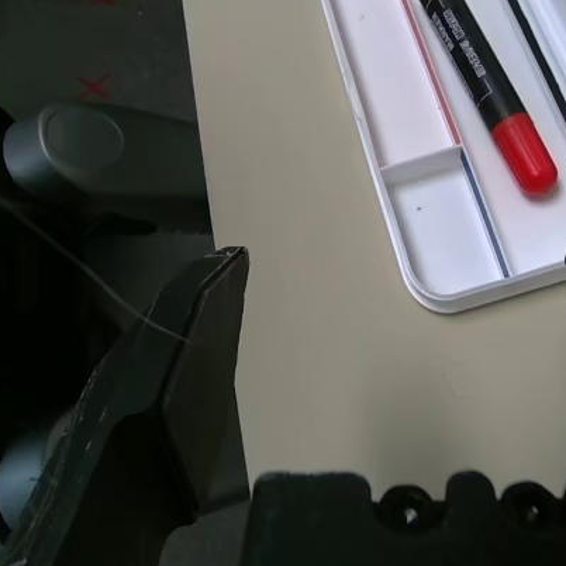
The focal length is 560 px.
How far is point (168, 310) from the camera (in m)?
0.09
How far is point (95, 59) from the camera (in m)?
1.25
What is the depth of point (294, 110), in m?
0.26
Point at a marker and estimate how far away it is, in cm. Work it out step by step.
Location: (503, 111)
Endpoints: (468, 90), (503, 71)
Apparent span = √((503 − 468)² + (90 − 71)²) = 40 px
Actual span ≈ 1.6 cm
Distance from the camera = focal length × actual span / apparent span = 560 × 1.6 / 40 = 22.4 cm
